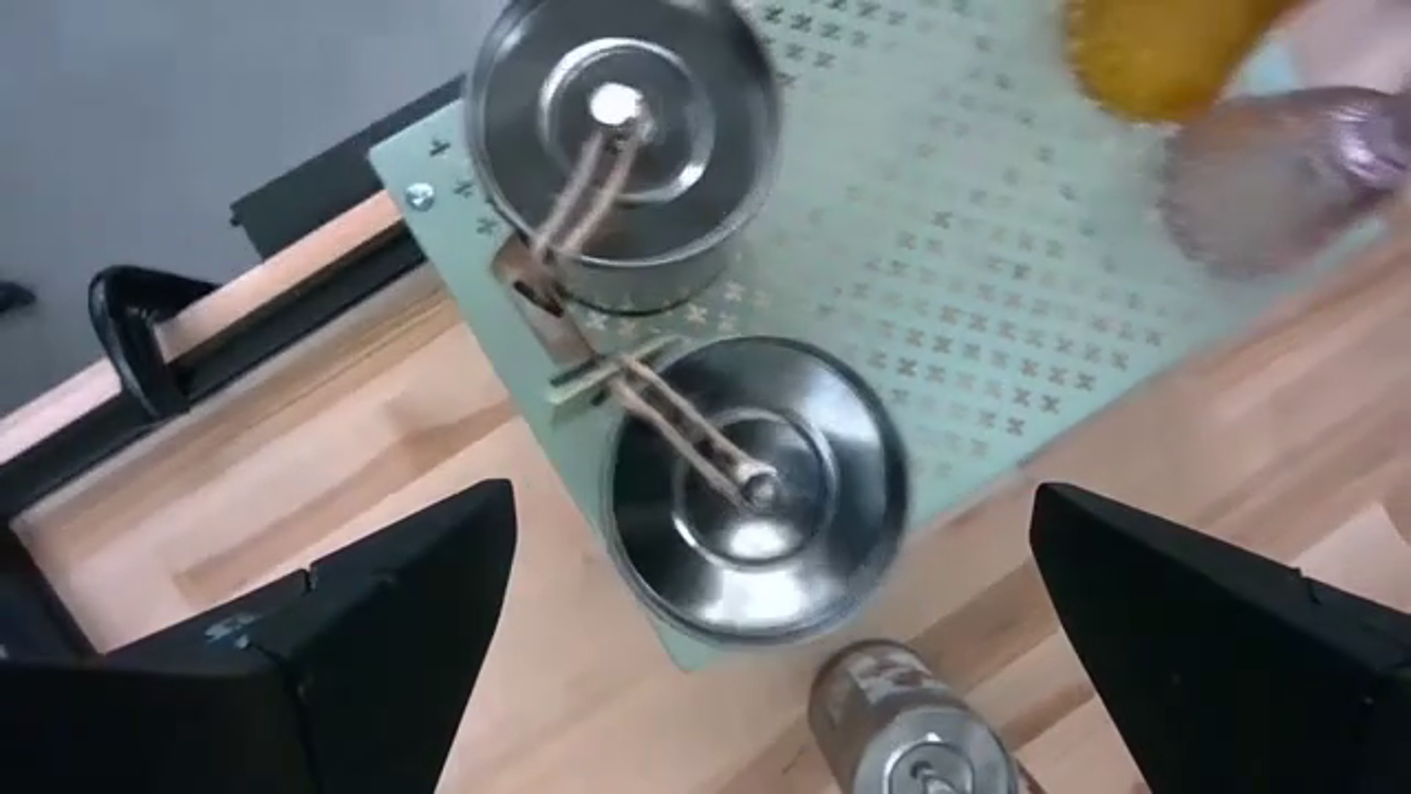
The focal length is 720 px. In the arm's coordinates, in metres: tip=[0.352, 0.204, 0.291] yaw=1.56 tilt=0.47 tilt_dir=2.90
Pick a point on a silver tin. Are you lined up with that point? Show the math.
Silver tin: at (752, 576)
Where the gripper would land: (727, 512)
Gap right in the image ≈ 0.006 m
Gap up in the image ≈ -0.015 m
Image right, in the arm's axes = (cos(yaw), sin(yaw)) = (cos(1.56), sin(1.56)) = (0.011, 1.000)
Image up, in the arm's axes = (-sin(yaw), cos(yaw)) = (-1.000, 0.011)
Move = gap right × image right + gap up × image up = 0.006 × (0.011, 1.000) + (-0.015) × (-1.000, 0.011) = (0.015, 0.006) m
Target = tip + move = (0.352, 0.204) + (0.015, 0.006) = (0.367, 0.210) m
Length of the move = √(0.015² + 0.006²) = 0.016 m
Lined up (within 0.02 m)? 0.016 < 0.02, so yes
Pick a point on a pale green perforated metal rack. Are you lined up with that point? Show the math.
Pale green perforated metal rack: at (957, 252)
Where the gripper would land: (727, 512)
Gap right in the image ≈ 0.097 m
Gap up in the image ≈ 0.091 m
Image right, in the arm's axes = (cos(yaw), sin(yaw)) = (cos(1.56), sin(1.56)) = (0.011, 1.000)
Image up, in the arm's axes = (-sin(yaw), cos(yaw)) = (-1.000, 0.011)
Move = gap right × image right + gap up × image up = 0.097 × (0.011, 1.000) + 0.091 × (-1.000, 0.011) = (-0.090, 0.098) m
Target = tip + move = (0.352, 0.204) + (-0.090, 0.098) = (0.262, 0.302) m
Length of the move = √((-0.090)² + 0.098²) = 0.133 m
Lined up (within 0.02 m)? 0.133 ≥ 0.02, so no
